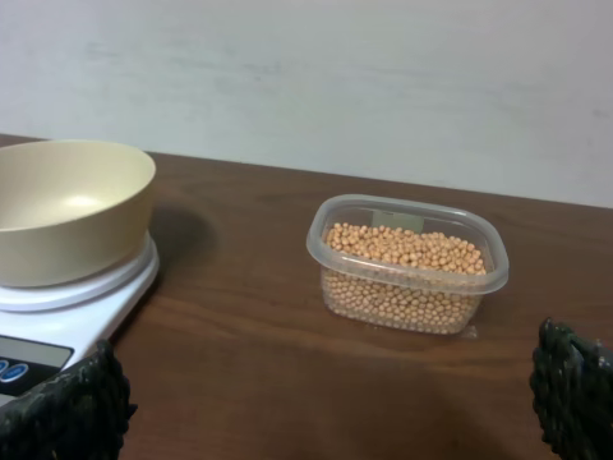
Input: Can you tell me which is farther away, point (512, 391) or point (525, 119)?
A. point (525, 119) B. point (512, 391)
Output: A
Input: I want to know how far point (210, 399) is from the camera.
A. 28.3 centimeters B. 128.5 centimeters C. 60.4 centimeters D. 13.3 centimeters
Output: A
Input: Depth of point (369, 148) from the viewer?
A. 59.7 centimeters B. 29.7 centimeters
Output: A
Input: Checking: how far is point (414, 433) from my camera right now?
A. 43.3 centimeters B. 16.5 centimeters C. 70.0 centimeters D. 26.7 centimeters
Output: D
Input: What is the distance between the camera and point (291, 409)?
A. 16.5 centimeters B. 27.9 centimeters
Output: B
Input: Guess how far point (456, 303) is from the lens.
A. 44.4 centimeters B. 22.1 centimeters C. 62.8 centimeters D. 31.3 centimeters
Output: D
